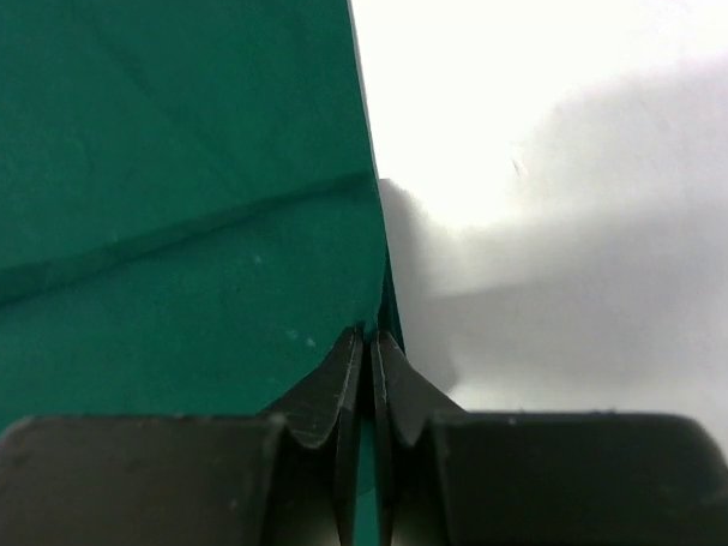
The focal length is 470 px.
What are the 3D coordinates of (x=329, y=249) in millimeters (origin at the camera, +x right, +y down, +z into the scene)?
(-12, -9, 170)

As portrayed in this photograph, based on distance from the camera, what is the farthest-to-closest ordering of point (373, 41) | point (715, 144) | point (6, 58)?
1. point (6, 58)
2. point (373, 41)
3. point (715, 144)

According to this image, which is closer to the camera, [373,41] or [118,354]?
[373,41]

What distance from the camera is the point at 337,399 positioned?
0.088 metres

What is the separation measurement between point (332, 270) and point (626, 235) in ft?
0.313

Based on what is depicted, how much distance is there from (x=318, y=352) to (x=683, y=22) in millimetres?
148

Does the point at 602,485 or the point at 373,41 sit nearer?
the point at 602,485

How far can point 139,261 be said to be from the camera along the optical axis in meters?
0.192

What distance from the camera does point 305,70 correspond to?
16.0 centimetres

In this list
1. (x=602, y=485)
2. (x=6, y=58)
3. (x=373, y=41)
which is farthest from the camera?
(x=6, y=58)

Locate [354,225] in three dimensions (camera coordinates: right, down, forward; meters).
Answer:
(-0.003, -0.017, 0.167)

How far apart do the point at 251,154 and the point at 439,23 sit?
0.078m

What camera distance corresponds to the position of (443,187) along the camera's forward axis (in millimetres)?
152

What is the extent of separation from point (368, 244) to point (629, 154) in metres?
0.085

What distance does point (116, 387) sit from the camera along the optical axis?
201 millimetres

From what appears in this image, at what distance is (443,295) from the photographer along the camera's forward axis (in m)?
0.160

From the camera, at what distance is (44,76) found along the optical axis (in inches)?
7.22

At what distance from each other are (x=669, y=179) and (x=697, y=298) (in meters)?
0.036

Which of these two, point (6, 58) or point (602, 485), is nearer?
point (602, 485)

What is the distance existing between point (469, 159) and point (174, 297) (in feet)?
0.415

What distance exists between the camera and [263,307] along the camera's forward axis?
7.14 inches

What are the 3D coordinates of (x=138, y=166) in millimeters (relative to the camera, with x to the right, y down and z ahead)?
(-88, -42, 184)

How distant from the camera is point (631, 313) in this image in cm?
14.4
